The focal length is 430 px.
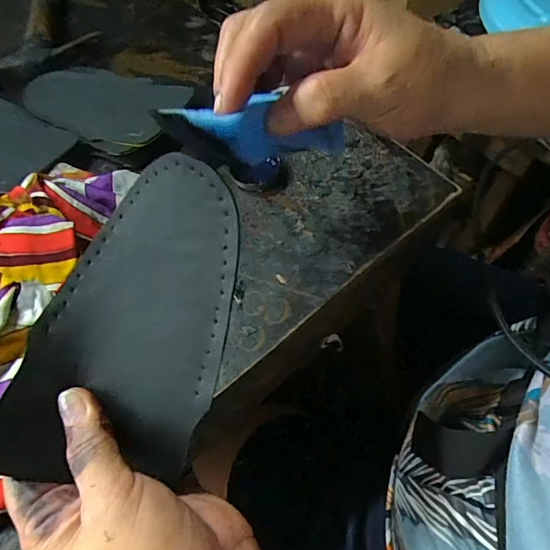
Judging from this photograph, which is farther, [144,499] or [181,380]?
[181,380]

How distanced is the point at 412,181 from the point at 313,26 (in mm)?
185

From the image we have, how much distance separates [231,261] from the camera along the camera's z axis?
191 mm

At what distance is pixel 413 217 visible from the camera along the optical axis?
323 mm

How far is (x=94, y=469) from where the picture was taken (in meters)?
0.18

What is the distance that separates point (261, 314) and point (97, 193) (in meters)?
0.14

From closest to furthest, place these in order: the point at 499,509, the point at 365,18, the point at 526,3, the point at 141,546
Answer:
the point at 141,546 < the point at 365,18 < the point at 499,509 < the point at 526,3

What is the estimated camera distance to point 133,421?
0.21 m

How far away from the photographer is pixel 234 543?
18.8 cm

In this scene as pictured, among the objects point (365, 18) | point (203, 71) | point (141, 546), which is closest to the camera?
point (141, 546)

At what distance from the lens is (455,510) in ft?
0.92

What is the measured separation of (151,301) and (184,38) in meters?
0.38

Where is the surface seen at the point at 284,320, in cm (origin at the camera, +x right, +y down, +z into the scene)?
(0.6, 3.0, 28.5)

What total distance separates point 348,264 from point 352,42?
0.15 meters

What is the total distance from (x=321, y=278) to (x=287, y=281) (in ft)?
0.08

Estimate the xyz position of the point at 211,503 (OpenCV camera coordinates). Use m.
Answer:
(-0.030, 0.109, 0.206)

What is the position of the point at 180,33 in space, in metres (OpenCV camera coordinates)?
(-0.102, -0.262, 0.470)

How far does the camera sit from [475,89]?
8.23 inches

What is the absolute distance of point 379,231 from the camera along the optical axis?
1.042 ft

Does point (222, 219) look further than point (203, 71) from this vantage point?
No

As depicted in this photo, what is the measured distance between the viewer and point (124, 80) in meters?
0.42

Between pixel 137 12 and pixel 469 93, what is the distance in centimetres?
42.9
